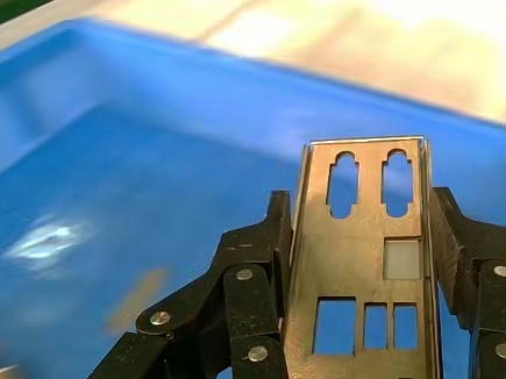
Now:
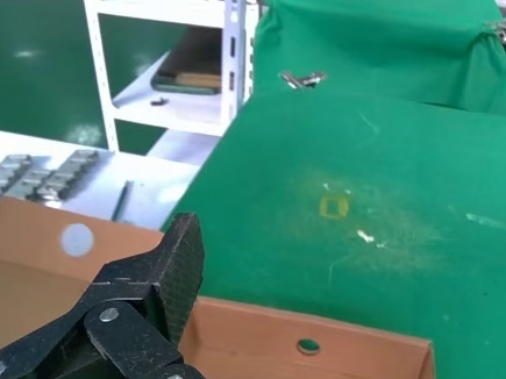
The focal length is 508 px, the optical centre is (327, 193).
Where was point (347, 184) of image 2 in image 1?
out of view
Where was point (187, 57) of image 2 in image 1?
hidden
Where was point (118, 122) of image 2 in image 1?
hidden
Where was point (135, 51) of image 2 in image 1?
hidden
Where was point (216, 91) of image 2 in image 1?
hidden
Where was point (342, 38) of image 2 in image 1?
out of view
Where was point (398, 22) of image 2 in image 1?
out of view
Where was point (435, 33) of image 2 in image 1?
out of view
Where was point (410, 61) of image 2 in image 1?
out of view
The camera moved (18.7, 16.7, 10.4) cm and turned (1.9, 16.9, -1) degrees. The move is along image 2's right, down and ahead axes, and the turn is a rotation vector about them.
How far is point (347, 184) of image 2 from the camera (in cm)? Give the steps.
Match in image 1: out of view, so can't triangulate
Depth ≈ 63.0 cm
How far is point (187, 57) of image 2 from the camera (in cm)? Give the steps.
Match in image 1: hidden, so can't triangulate
Depth ≈ 211.1 cm
